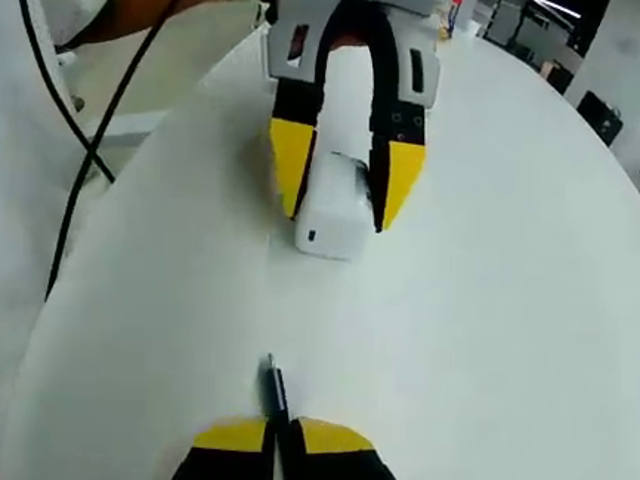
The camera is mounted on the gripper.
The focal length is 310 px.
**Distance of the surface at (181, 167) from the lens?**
18.8 centimeters from the camera.

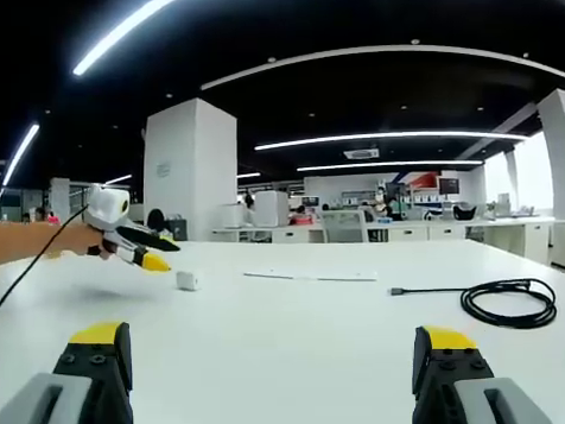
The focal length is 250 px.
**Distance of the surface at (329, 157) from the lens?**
532.3 centimeters from the camera.

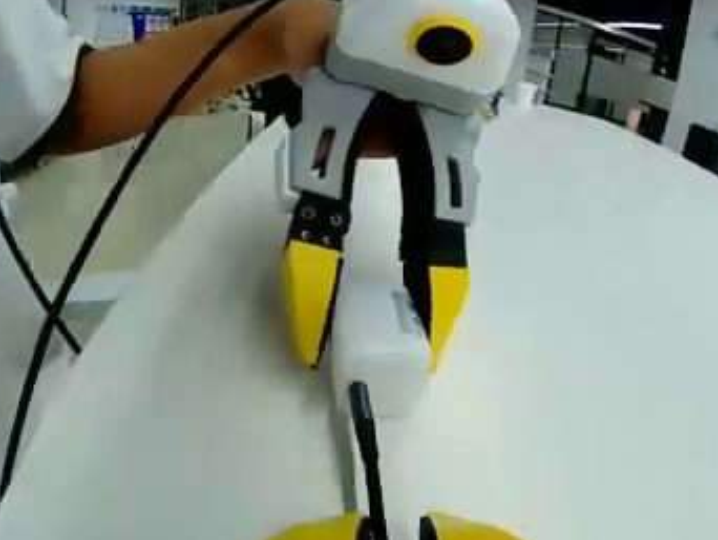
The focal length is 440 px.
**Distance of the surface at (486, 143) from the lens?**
67.7 centimeters from the camera.

